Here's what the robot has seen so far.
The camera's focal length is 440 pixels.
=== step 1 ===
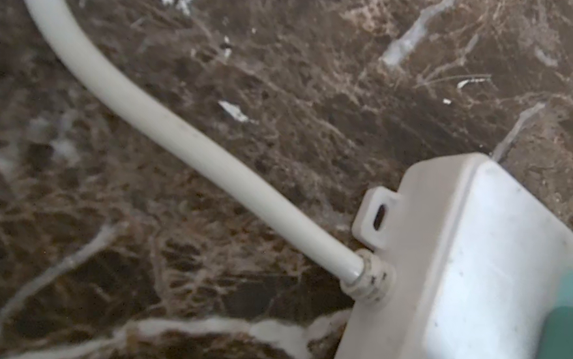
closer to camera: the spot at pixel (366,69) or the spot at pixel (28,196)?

The spot at pixel (28,196)

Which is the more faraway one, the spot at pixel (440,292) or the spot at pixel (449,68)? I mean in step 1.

The spot at pixel (449,68)

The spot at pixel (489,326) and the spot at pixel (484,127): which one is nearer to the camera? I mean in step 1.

The spot at pixel (489,326)

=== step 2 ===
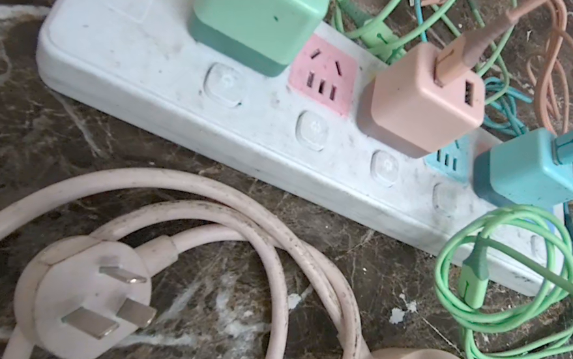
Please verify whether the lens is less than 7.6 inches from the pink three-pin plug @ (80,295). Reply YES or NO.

YES

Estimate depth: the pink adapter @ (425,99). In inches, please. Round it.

7 inches

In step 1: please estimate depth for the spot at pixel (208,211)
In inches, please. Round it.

4 inches

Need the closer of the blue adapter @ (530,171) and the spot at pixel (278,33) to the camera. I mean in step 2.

The spot at pixel (278,33)

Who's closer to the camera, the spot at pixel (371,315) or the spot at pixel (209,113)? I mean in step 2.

The spot at pixel (209,113)

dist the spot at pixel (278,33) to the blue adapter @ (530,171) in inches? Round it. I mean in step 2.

6 inches

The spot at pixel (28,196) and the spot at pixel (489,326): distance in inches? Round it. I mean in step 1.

4 inches

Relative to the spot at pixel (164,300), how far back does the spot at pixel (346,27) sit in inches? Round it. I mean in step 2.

3 inches

